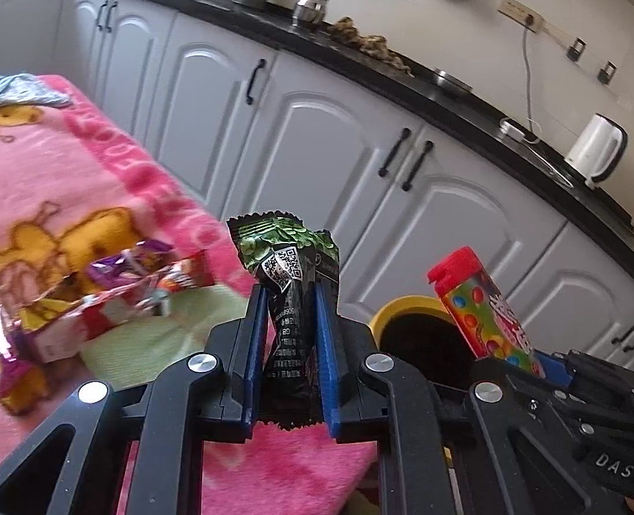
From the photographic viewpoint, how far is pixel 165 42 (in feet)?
2.841

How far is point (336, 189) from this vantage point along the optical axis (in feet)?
2.792

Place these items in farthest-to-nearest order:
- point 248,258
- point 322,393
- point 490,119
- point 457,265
point 490,119 > point 457,265 > point 248,258 > point 322,393

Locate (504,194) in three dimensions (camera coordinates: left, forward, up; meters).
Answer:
(-0.405, 0.676, 0.122)

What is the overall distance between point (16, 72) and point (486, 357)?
6.036 ft

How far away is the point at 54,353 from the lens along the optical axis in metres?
0.185

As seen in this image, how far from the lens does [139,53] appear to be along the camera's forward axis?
36.36 inches

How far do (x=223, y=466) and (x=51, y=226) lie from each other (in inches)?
10.54

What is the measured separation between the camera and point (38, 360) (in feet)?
0.593

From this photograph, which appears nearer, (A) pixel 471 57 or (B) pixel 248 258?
(B) pixel 248 258

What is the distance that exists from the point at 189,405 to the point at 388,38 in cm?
134.2

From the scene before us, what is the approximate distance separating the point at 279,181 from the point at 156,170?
529 mm

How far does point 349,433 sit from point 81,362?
22.5cm

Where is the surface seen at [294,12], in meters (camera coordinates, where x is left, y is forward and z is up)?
(0.059, 0.958, 0.793)

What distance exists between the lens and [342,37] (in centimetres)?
101.0

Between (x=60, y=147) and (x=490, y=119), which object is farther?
(x=490, y=119)

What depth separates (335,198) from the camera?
34.01 inches

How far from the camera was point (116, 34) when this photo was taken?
93.2 centimetres

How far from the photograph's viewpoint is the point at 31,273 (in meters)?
0.229

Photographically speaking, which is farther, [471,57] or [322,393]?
[471,57]

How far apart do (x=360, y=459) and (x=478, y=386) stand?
8.52 inches

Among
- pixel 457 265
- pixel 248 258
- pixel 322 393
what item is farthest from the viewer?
pixel 457 265

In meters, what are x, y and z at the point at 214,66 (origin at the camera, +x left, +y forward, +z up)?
(0.276, 0.837, 0.517)
